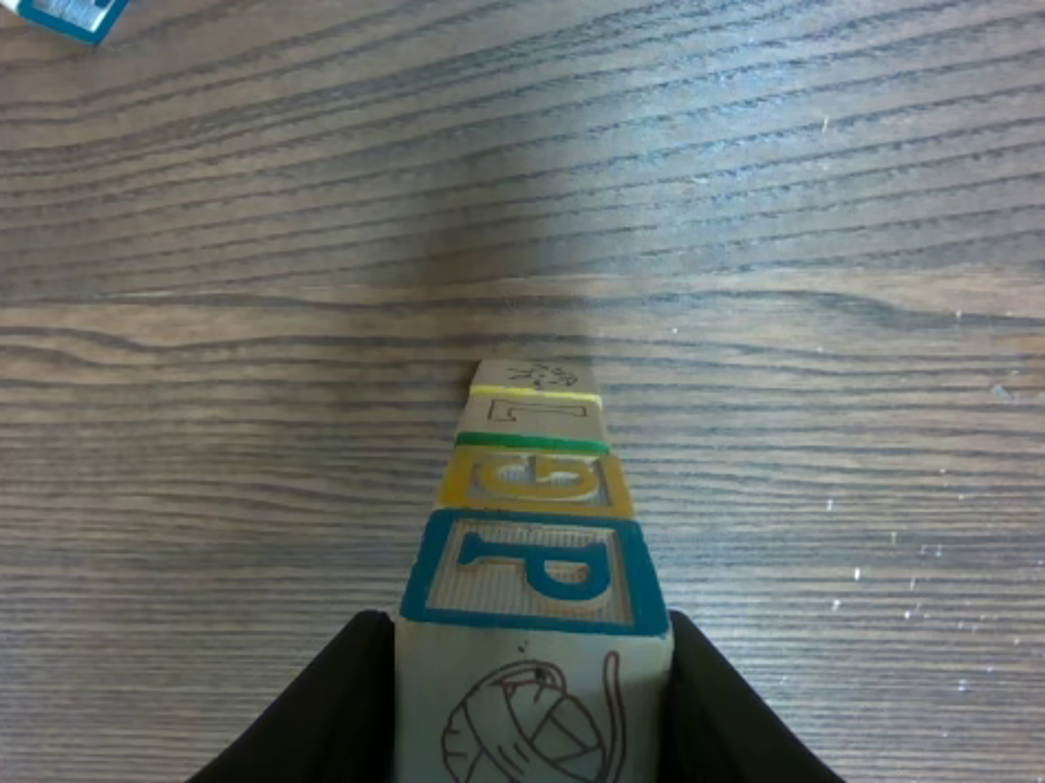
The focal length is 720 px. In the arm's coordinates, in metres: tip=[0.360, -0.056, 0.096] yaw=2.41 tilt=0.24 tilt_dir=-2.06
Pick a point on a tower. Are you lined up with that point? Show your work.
Tower: pixel (536, 570)
Where the gripper would land: (496, 652)
Offset right in the picture ≈ 0.006 m
Offset up in the picture ≈ 0.013 m
Picture right, in the arm's axes = (cos(yaw), sin(yaw)) = (cos(2.41), sin(2.41)) = (-0.744, 0.668)
Picture up, in the arm's axes = (-sin(yaw), cos(yaw)) = (-0.668, -0.744)
Move = offset right × picture right + offset up × picture up = 0.006 × (-0.744, 0.668) + 0.013 × (-0.668, -0.744) = (-0.013, -0.006) m
Target = tip + move = (0.360, -0.056) + (-0.013, -0.006) = (0.347, -0.062) m
Length of the move = √((-0.013)² + (-0.006)²) = 0.014 m
Lined up (within 0.02 m)? 0.014 < 0.02, so yes
